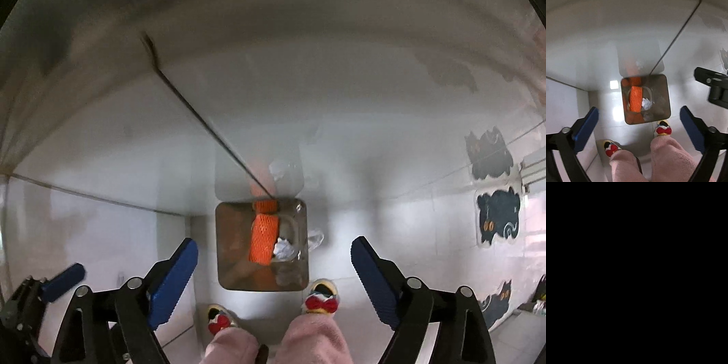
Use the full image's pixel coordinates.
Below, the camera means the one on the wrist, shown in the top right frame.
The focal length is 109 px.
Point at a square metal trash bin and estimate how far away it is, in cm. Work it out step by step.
Location: (662, 98)
Opposite edges: (622, 101), (669, 96)
Span in the image = sqrt((669 - 622)^2 + (101 - 96)^2) = 47 px
Real span ≈ 19.4 cm
Depth = focal length * real span / span in the image = 109 * 19.4 / 47 = 45.0 cm
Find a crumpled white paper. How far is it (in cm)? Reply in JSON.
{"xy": [646, 103], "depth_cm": 43.6}
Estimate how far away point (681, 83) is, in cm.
81.2
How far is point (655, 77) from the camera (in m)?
0.46
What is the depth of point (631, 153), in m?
0.57
